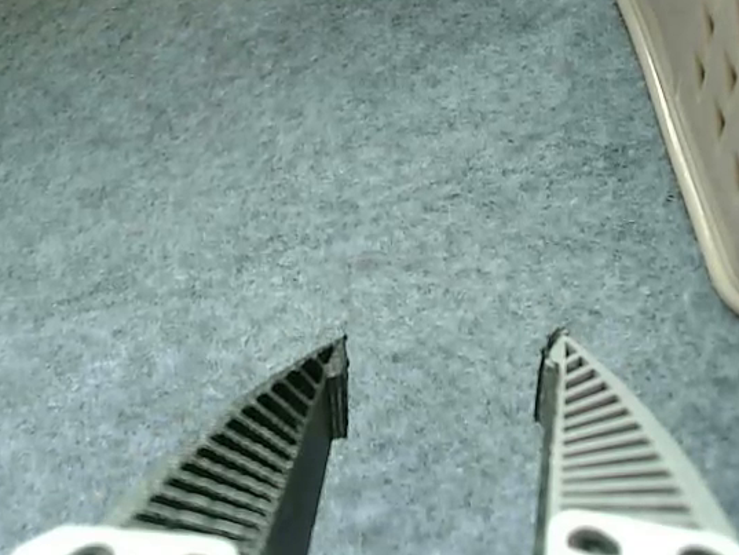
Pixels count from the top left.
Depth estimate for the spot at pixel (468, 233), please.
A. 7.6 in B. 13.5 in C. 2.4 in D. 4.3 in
A

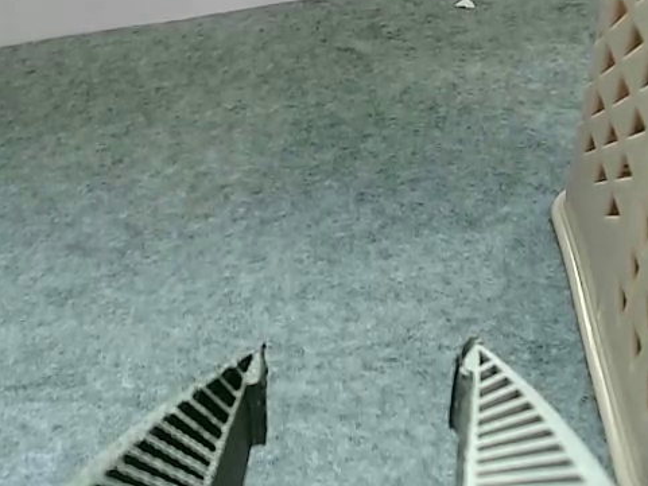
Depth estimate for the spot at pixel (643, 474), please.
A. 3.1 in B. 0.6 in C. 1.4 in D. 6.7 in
D

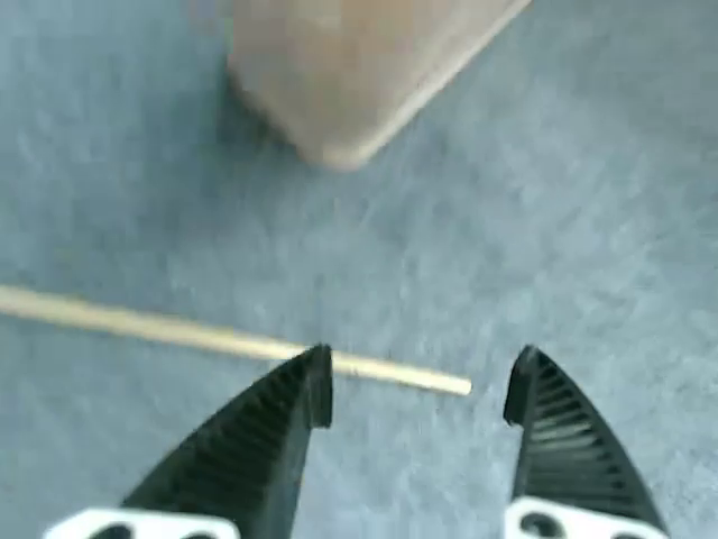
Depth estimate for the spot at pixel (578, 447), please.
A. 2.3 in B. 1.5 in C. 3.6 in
C

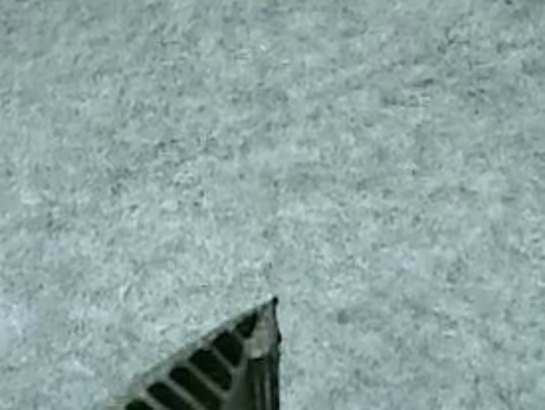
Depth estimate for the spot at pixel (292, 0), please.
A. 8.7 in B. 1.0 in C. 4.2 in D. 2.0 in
A

